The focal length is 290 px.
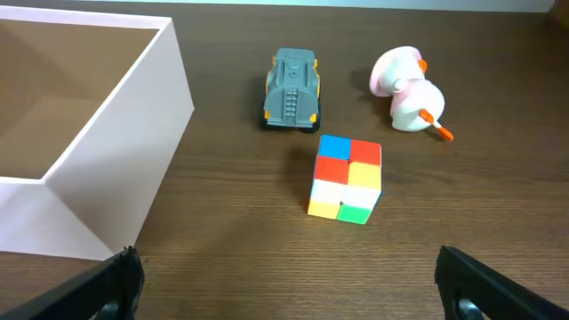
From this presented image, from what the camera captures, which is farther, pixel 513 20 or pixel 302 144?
pixel 513 20

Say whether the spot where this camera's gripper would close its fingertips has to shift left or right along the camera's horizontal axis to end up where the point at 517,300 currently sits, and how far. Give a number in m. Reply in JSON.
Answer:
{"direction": "right", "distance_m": 0.050}

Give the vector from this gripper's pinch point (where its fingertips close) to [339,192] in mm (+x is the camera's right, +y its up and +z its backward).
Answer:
(43, 10, -120)

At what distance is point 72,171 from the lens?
5.94 inches

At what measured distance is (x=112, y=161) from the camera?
18.4cm

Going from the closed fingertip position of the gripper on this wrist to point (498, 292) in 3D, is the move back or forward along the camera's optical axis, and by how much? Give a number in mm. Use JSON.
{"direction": "back", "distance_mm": 29}

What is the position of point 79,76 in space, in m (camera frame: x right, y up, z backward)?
(-0.219, 0.090, -0.309)

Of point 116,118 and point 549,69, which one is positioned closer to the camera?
point 116,118

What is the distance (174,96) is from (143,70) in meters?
0.06

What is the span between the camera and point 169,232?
0.23 m

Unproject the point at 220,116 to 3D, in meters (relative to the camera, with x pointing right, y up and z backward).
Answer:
(-0.069, 0.047, -0.323)

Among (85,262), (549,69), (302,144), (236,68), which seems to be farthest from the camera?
(549,69)

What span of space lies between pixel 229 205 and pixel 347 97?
0.20m

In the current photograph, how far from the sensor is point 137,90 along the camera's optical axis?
0.681ft

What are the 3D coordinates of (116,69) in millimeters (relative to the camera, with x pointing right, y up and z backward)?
(-173, 93, -300)

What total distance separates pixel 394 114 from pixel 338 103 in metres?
0.07

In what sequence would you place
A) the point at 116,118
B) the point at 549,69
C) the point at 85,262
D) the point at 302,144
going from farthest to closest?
the point at 549,69 > the point at 302,144 > the point at 85,262 > the point at 116,118

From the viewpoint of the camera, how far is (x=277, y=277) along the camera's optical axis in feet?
0.68

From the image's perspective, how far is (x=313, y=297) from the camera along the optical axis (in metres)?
0.20

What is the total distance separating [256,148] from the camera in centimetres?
29.3

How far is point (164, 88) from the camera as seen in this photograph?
0.822 feet

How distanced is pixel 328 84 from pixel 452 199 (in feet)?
0.65

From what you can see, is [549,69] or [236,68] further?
[549,69]

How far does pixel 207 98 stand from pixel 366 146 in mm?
203

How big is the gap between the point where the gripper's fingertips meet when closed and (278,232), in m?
0.14

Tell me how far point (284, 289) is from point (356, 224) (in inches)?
3.12

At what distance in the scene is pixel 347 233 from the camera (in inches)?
9.20
